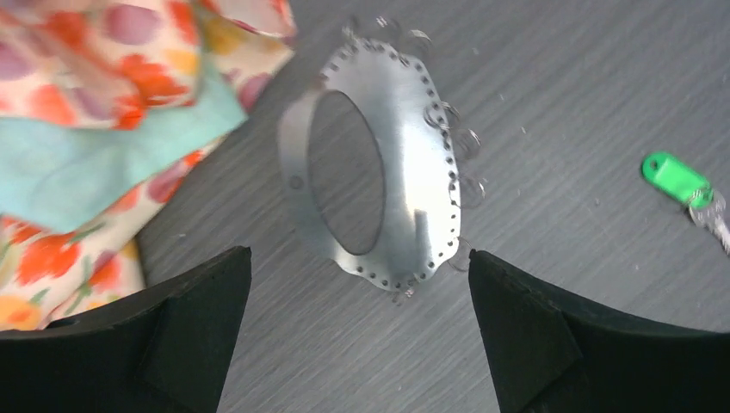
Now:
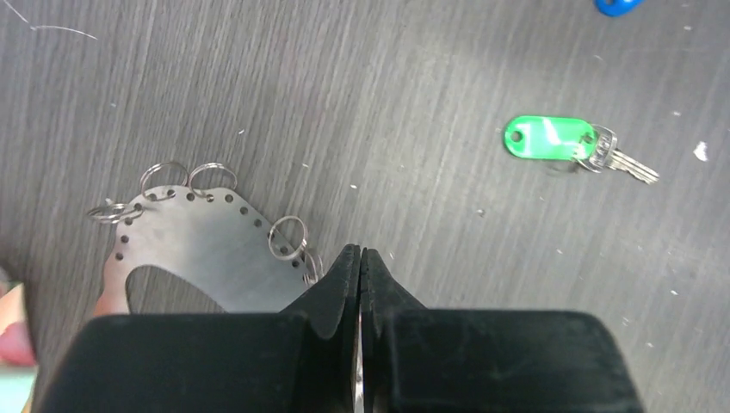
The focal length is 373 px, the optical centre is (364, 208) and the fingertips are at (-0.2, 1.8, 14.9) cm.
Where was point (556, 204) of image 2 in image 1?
[654, 231]
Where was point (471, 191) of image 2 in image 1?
[599, 183]
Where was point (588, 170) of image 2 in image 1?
[691, 220]
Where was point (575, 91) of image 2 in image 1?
[714, 158]
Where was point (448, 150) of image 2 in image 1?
[601, 146]
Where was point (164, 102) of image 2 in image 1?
out of view
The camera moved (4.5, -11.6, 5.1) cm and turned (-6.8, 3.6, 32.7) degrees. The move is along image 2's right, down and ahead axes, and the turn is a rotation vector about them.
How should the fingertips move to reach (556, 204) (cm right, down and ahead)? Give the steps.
In image 1: (654, 231)
Lens distortion: small
Corrected for the turn = (654, 231) rotated by (6.8, -3.6, -32.7) degrees = (581, 38)
Shift in y = 38 - 204 = -166 px
Pixels from centre = 38 - 208 = -170 px
Depth = (focal length * move down - pixels from centre * move ahead) / shift = (373 * (-11.6) - (-170) * 5.1) / (-166) = (-4326.8 - (-867)) / (-166) = -3459.8 / (-166) = 20.8 cm
Right of the camera = (x - centre x) * depth / focal length = (556 - 364) * 20.8 / 373 = 10.7 cm
Down from the camera = (y - centre y) * depth / focal length = (204 - 208) * 20.8 / 373 = -0.2 cm
From the fingertips = (right, down, depth) - fingertips = (10.7, -0.2, 20.8) - (-0.2, 1.8, 14.9) = (10.9, -2.0, 5.9) cm
Would the fingertips close on that exact spot? no
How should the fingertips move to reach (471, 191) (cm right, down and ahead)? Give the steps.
In image 1: (599, 183)
Lens distortion: small
Corrected for the turn = (599, 183) rotated by (6.8, -3.6, -32.7) degrees = (514, 24)
Shift in y = 24 - 191 = -167 px
Pixels from centre = 24 - 208 = -184 px
Depth = (focal length * move down - pixels from centre * move ahead) / shift = (373 * (-11.6) - (-184) * 5.1) / (-167) = (-4326.8 - (-938.4)) / (-167) = -3388.4 / (-167) = 20.3 cm
Right of the camera = (x - centre x) * depth / focal length = (471 - 364) * 20.3 / 373 = 5.8 cm
Down from the camera = (y - centre y) * depth / focal length = (191 - 208) * 20.3 / 373 = -0.9 cm
From the fingertips = (right, down, depth) - fingertips = (5.8, -0.9, 20.3) - (-0.2, 1.8, 14.9) = (6.0, -2.7, 5.4) cm
Would the fingertips close on that exact spot? no
